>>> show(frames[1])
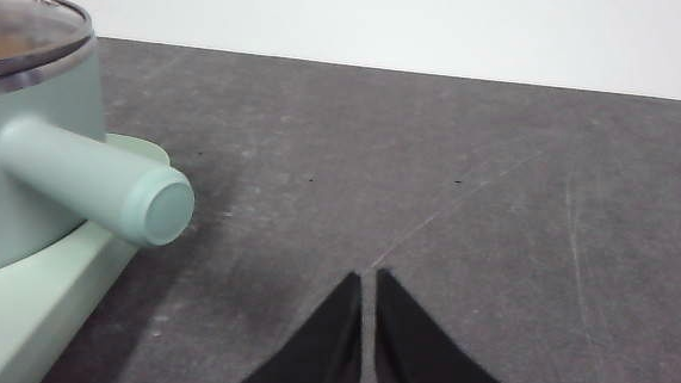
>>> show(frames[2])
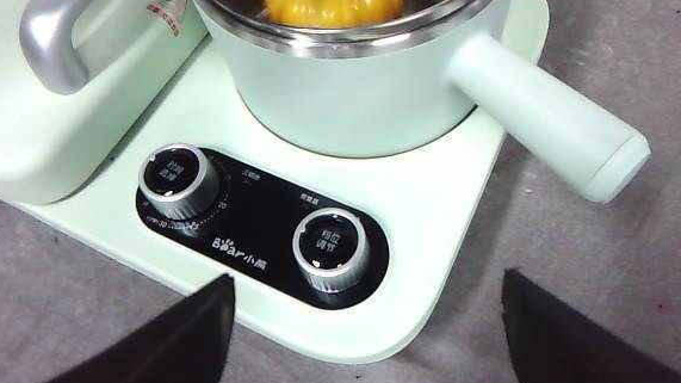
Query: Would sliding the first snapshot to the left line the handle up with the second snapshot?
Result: no
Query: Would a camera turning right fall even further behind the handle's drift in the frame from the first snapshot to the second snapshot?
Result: no
